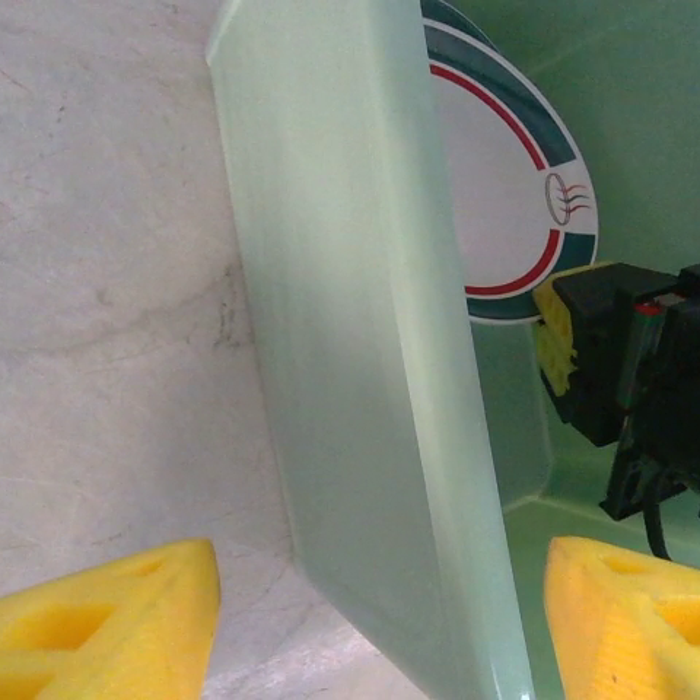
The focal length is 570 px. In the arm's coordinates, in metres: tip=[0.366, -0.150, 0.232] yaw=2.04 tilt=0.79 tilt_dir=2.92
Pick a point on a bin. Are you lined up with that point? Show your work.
Bin: pixel (435, 474)
Going straight down, the gripper lands at: (140, 475)
Offset right in the image ≈ 0.031 m
Offset up in the image ≈ 0.011 m
Image right, in the arm's axes = (cos(yaw), sin(yaw)) = (cos(2.04), sin(2.04)) = (-0.452, 0.892)
Image up, in the arm's axes = (-sin(yaw), cos(yaw)) = (-0.892, -0.452)
Move = offset right × image right + offset up × image up = 0.031 × (-0.452, 0.892) + 0.011 × (-0.892, -0.452) = (-0.024, 0.023) m
New position = tip + move = (0.366, -0.150) + (-0.024, 0.023) = (0.342, -0.127) m
Length of the move = √((-0.024)² + 0.023²) = 0.033 m
Lined up (within 0.02 m)? 0.033 ≥ 0.02, so no
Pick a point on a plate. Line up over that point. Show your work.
Plate: pixel (525, 215)
Going straight down, the gripper lands at: (140, 475)
Offset right in the image ≈ 0.182 m
Offset up in the image ≈ 0.136 m
Image right, in the arm's axes = (cos(yaw), sin(yaw)) = (cos(2.04), sin(2.04)) = (-0.452, 0.892)
Image up, in the arm's axes = (-sin(yaw), cos(yaw)) = (-0.892, -0.452)
Move = offset right × image right + offset up × image up = 0.182 × (-0.452, 0.892) + 0.136 × (-0.892, -0.452) = (-0.204, 0.101) m
New position = tip + move = (0.366, -0.150) + (-0.204, 0.101) = (0.162, -0.049) m
Length of the move = √((-0.204)² + 0.101²) = 0.228 m
Lined up already (within 0.02 m)? 0.228 ≥ 0.02, so no
